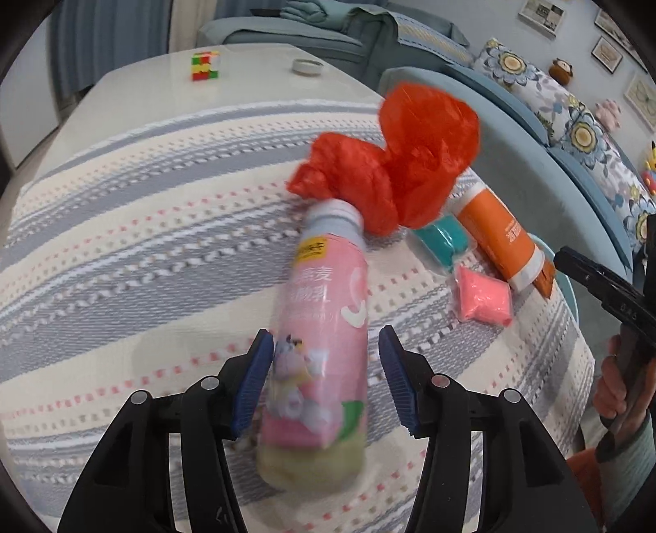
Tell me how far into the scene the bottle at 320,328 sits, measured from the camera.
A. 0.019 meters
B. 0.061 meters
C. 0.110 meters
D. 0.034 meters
C
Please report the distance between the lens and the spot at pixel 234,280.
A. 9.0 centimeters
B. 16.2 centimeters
B
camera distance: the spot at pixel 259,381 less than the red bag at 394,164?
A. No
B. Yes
B
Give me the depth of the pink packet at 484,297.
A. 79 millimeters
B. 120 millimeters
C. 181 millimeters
C
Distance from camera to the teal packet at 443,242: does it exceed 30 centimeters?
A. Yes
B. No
B
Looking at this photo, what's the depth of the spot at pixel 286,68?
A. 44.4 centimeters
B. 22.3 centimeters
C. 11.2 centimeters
A
